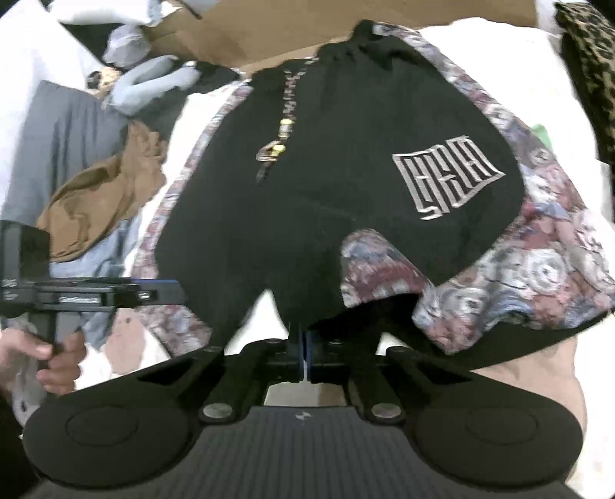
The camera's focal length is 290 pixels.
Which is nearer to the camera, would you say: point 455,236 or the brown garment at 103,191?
Weighing point 455,236 against the brown garment at 103,191 for camera distance, the nearer is point 455,236.
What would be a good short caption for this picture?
Gripper over black fabric with floral trim
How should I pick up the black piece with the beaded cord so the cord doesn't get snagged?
Grip the fabric, away from the beads
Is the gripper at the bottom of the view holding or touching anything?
Its tips are over the black and floral fabric, but it's hard to tell whether they are touching it.
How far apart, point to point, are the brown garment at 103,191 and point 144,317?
The vector from the brown garment at 103,191 to point 144,317 has a length of 17.5 in.
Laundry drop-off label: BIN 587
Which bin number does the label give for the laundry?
The label says the laundry goes in bin 587.
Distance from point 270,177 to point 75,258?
Point 75,258 and point 270,177 are 21.9 in apart.
